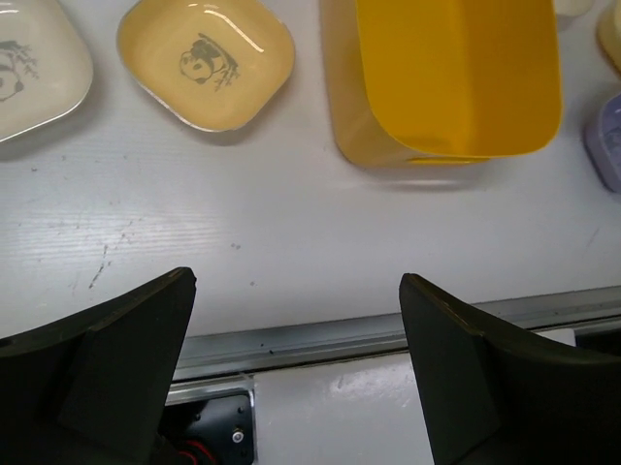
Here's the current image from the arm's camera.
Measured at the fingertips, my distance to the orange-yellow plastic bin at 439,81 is 40.2 centimetres.
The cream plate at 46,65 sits 34.3 centimetres from the camera.
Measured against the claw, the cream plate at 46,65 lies left.
